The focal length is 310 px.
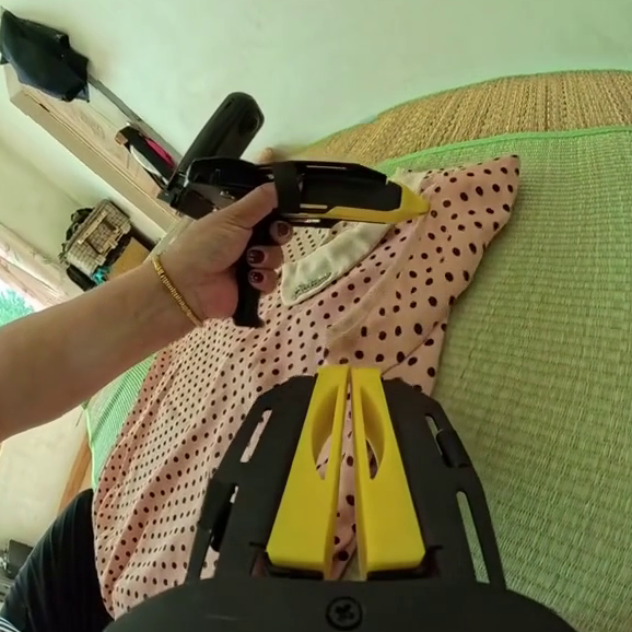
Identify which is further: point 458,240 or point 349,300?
point 349,300

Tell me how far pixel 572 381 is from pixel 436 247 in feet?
0.483

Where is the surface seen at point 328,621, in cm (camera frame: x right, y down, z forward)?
(0.1, 5.0, 3.4)

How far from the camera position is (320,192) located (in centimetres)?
19.2

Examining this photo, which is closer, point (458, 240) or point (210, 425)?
point (458, 240)

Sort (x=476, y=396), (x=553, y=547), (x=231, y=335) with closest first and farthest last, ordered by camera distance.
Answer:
(x=553, y=547) → (x=476, y=396) → (x=231, y=335)

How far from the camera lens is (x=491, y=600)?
0.032 m

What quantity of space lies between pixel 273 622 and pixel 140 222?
2693 millimetres

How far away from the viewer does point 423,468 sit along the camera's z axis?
7.0cm

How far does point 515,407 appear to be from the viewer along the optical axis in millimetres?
140

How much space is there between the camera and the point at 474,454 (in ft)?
0.459

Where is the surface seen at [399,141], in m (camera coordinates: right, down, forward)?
(0.133, -0.303, 0.476)

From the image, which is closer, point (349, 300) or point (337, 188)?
point (337, 188)

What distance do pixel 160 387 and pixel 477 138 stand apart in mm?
598

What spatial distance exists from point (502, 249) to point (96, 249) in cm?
262.6

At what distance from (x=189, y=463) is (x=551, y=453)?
333 millimetres

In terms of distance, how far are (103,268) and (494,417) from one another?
276.6cm

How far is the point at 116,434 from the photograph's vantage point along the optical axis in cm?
51.4

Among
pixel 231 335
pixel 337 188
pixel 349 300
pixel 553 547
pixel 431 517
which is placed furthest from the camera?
pixel 231 335

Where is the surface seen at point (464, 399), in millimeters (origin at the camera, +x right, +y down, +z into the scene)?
(89, 48, 164)

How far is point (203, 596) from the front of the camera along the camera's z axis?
38 mm

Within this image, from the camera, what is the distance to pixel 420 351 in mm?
198

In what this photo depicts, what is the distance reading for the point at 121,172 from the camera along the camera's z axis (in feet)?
5.736
